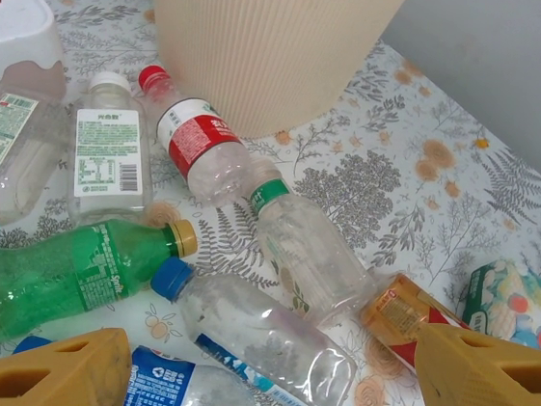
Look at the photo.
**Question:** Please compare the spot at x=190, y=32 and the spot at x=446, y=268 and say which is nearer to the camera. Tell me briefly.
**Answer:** The spot at x=190, y=32 sits closer.

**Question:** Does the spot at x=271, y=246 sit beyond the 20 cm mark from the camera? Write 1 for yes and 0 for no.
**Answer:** 1

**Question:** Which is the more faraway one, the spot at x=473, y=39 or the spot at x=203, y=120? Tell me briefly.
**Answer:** The spot at x=473, y=39, by depth.

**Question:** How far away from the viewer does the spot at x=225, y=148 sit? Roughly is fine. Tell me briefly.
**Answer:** 32 cm or so.

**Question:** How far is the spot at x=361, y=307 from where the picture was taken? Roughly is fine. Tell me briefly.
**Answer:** Somewhere near 33 cm.

